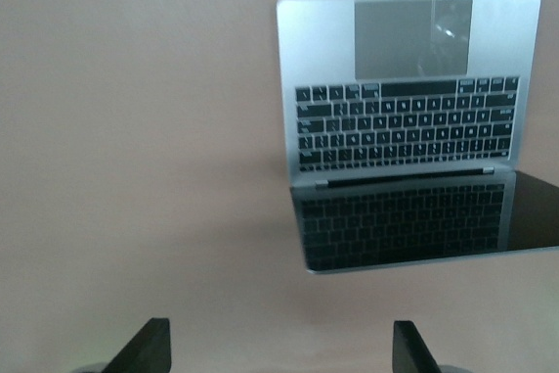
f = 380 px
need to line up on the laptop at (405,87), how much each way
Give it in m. 0.125m right, 0.151m up.
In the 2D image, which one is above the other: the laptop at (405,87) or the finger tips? The laptop at (405,87).
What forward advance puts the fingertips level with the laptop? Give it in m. 0.295m.
